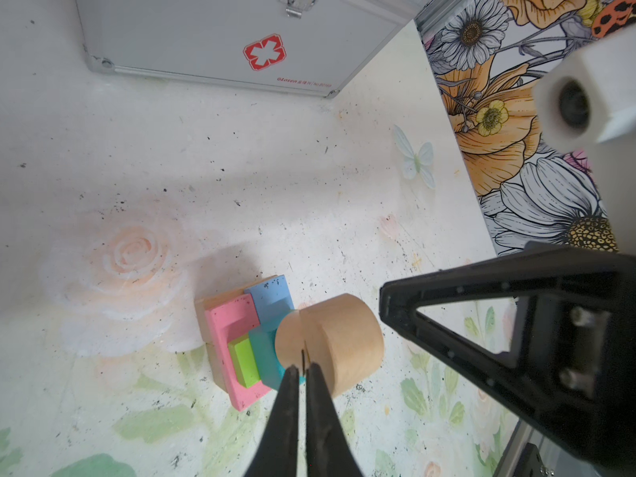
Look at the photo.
* **shallower of the round tan block at column 331, row 339 and the silver case at column 221, row 41:** the round tan block
* **point column 456, row 439 ↔ the silver case at column 221, row 41 distance:** 47.4 cm
* **measured depth of point column 148, row 286:** 18.4 cm
* **distant one of the pink block at column 227, row 326, point column 456, row 439:** point column 456, row 439
* **est. distance the light blue block at column 268, row 295 to the green block at column 244, row 361:** 4.4 cm
* **camera depth of the green block at column 244, row 361:** 15.7 cm
* **the light blue block at column 268, row 295 camera depth:** 18.8 cm
